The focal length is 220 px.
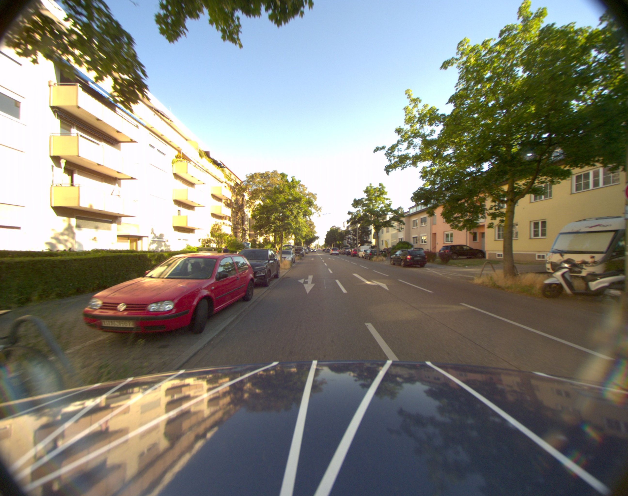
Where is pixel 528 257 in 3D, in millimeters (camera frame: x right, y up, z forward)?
(18601, -574, 19205)

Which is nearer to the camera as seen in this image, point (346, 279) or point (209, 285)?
point (209, 285)

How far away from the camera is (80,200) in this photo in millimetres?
12042

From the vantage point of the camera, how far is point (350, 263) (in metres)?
23.0

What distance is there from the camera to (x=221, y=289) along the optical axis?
4.84 m

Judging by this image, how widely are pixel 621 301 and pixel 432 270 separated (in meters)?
11.0

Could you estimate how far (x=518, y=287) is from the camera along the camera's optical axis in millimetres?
8134

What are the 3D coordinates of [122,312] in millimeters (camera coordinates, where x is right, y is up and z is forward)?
(-2929, -936, 3356)

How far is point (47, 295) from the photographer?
5.73 meters

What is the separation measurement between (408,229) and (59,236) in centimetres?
4465

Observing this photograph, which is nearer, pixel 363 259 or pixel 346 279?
pixel 346 279

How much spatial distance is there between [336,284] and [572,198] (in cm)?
1919

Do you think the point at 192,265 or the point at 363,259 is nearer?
the point at 192,265

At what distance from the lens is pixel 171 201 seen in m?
22.2

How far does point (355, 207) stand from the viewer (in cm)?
2597

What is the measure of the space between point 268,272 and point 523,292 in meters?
9.22

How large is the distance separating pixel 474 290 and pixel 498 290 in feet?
2.65

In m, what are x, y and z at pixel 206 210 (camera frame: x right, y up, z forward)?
(-14.47, 5.27, 29.34)

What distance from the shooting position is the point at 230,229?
33.8 metres

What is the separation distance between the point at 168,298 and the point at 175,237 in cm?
2251

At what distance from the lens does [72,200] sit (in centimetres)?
1191

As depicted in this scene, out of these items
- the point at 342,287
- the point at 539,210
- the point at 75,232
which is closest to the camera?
the point at 342,287

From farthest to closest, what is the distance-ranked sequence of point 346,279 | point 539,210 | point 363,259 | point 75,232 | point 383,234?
point 383,234 → point 363,259 → point 539,210 → point 75,232 → point 346,279
